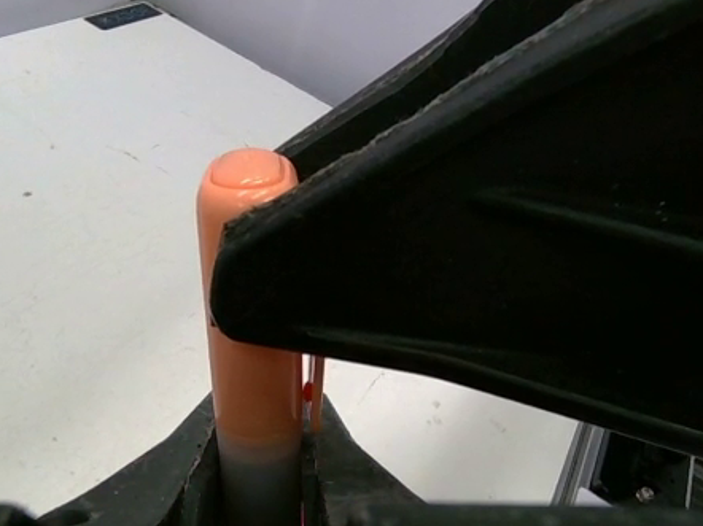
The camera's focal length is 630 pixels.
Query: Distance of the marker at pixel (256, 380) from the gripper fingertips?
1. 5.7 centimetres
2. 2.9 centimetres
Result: 1. 5.7 centimetres
